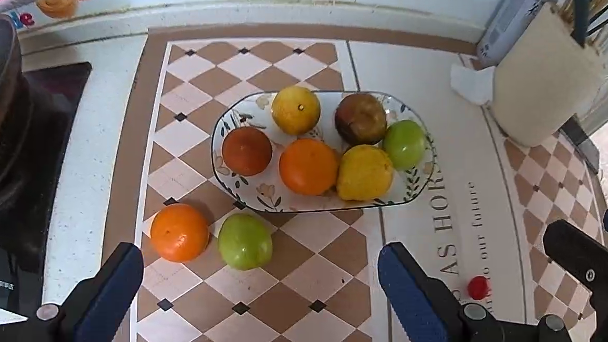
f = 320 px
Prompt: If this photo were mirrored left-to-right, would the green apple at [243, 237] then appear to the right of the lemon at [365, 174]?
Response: Yes.

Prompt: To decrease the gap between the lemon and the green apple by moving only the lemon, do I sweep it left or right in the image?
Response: Left.

